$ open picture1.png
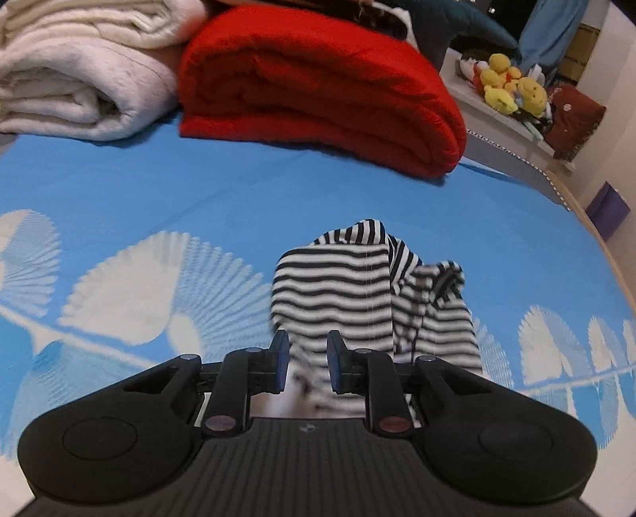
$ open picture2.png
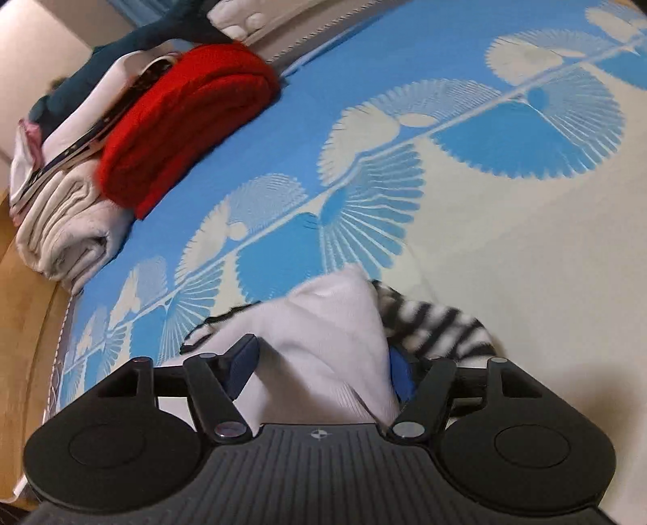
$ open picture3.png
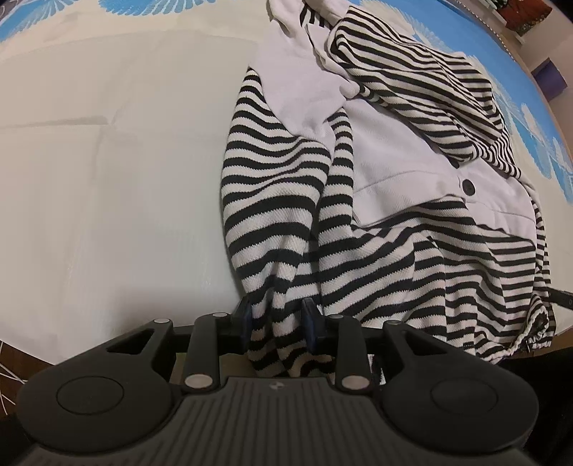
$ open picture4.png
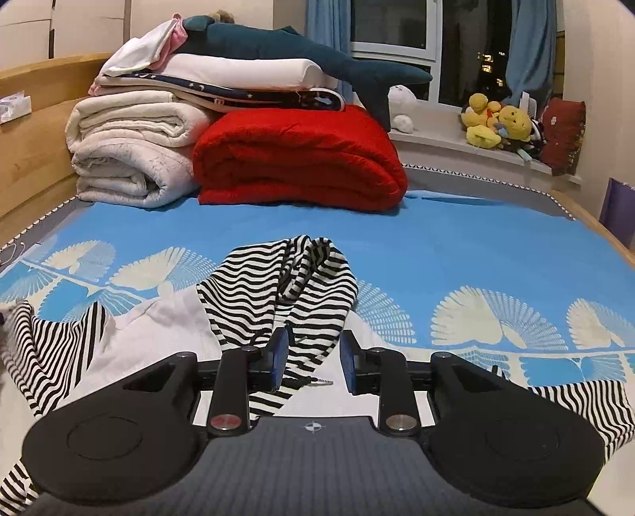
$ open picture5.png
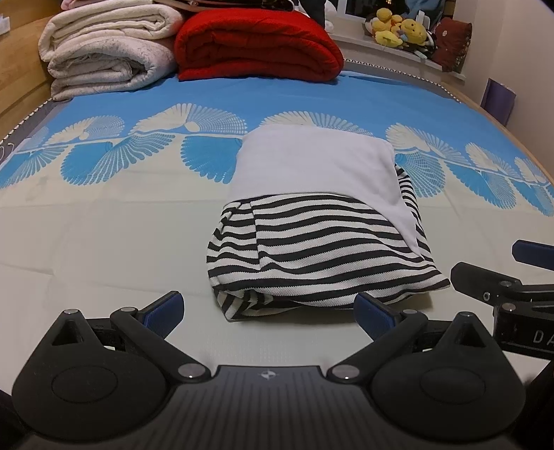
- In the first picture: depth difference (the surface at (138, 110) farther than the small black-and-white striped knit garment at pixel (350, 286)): 7.0 cm
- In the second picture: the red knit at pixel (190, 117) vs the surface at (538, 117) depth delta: 38.8 cm
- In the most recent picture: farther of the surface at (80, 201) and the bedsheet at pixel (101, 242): the surface at (80, 201)
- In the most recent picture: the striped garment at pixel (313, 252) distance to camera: 24.2 cm
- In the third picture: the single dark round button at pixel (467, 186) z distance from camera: 25.0 cm
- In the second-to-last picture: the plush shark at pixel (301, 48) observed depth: 72.2 cm
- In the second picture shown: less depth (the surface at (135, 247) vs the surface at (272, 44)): the surface at (135, 247)
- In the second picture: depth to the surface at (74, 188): 70.7 cm
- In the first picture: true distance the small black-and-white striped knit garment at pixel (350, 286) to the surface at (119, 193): 35.1 cm
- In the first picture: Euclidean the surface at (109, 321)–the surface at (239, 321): 14.1 cm
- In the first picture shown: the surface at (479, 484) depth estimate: 3.6 cm
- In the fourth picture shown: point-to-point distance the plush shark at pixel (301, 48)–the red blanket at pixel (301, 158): 40.0 cm
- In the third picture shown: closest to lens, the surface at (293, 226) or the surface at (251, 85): the surface at (293, 226)
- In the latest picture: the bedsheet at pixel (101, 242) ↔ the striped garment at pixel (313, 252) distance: 28.1 cm
